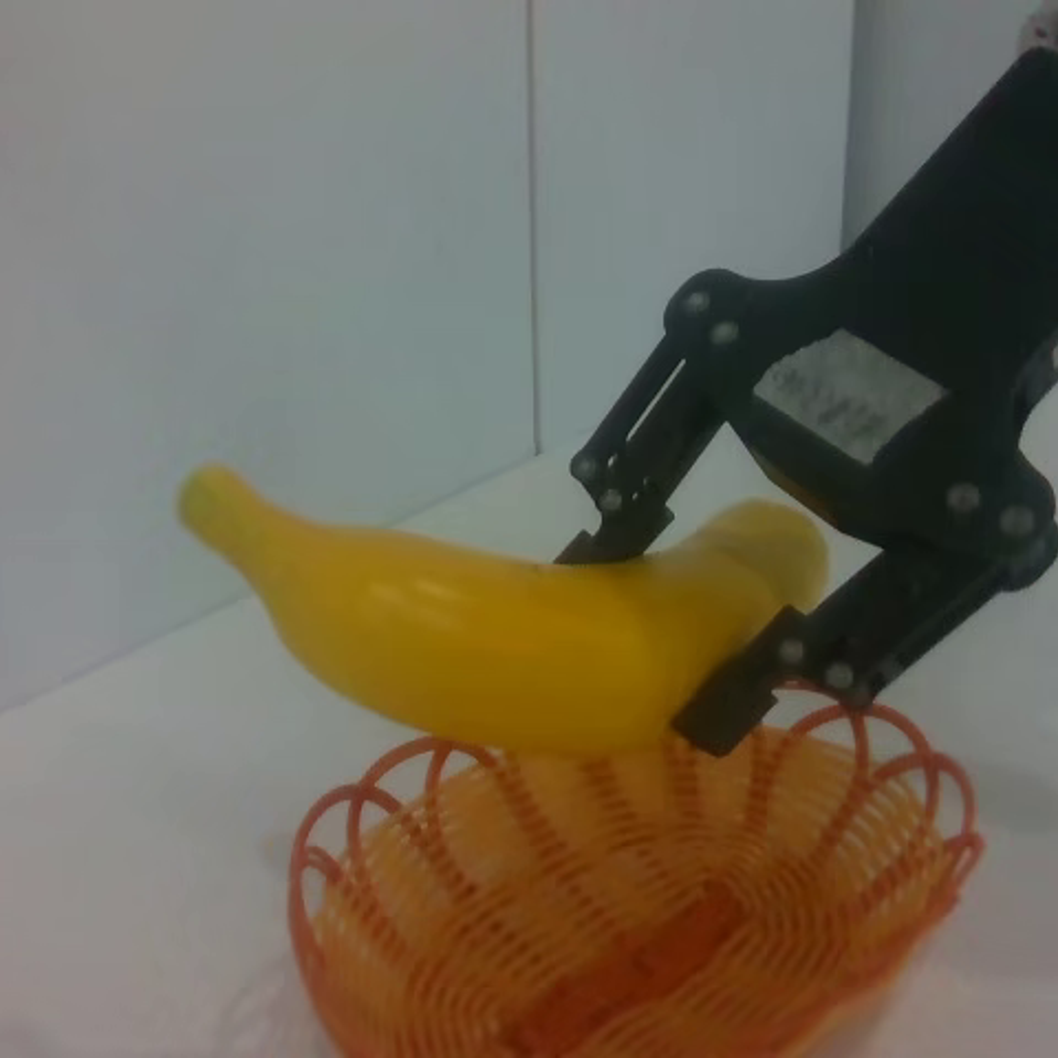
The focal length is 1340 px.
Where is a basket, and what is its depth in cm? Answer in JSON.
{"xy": [671, 902], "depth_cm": 33.2}
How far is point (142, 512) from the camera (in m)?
0.499
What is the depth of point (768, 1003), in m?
0.299
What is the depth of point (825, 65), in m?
0.839
